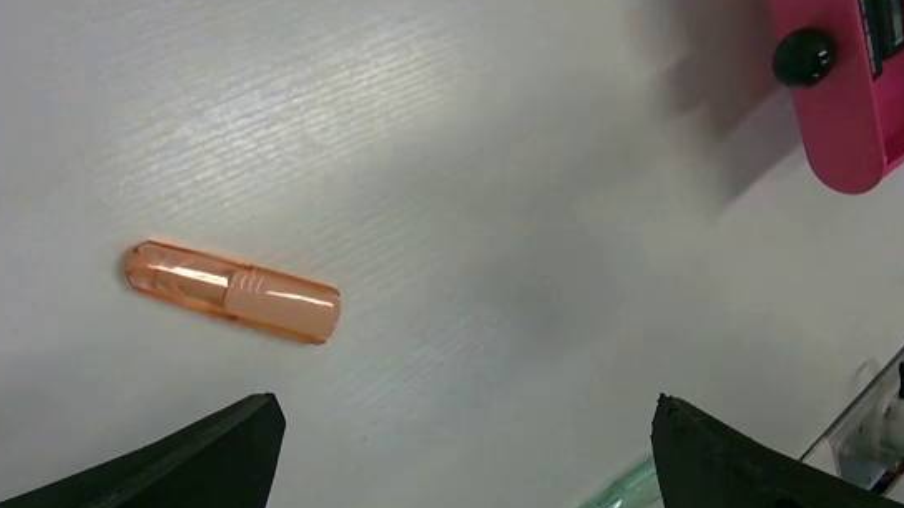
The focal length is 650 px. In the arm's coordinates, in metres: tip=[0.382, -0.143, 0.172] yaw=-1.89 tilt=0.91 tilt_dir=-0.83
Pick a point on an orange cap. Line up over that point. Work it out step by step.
Orange cap: at (275, 302)
Going straight down, the gripper lands at: (277, 340)
Error right in the picture: about -0.003 m
Error up in the picture: about 0.017 m
Picture right, in the arm's axes = (cos(yaw), sin(yaw)) = (cos(-1.89), sin(-1.89)) = (-0.314, -0.949)
Picture up, in the arm's axes = (-sin(yaw), cos(yaw)) = (0.949, -0.314)
Move = error right * picture right + error up * picture up = -0.003 * (-0.314, -0.949) + 0.017 * (0.949, -0.314) = (0.017, -0.002) m
Target = tip + move = (0.382, -0.143) + (0.017, -0.002) = (0.399, -0.145) m
Distance to move = sqrt(0.017^2 + (-0.002)^2) = 0.017 m
Already lined up (within 0.02 m)? 0.017 < 0.02, so yes
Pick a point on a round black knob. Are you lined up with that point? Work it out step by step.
Round black knob: at (803, 58)
Going straight down, the gripper lands at: (277, 340)
Error right in the picture: about 0.253 m
Error up in the picture: about 0.137 m
Picture right, in the arm's axes = (cos(yaw), sin(yaw)) = (cos(-1.89), sin(-1.89)) = (-0.314, -0.949)
Picture up, in the arm's axes = (-sin(yaw), cos(yaw)) = (0.949, -0.314)
Move = error right * picture right + error up * picture up = 0.253 * (-0.314, -0.949) + 0.137 * (0.949, -0.314) = (0.051, -0.283) m
Target = tip + move = (0.382, -0.143) + (0.051, -0.283) = (0.433, -0.426) m
Distance to move = sqrt(0.051^2 + (-0.283)^2) = 0.288 m
Lined up (within 0.02 m)? 0.288 >= 0.02, so no
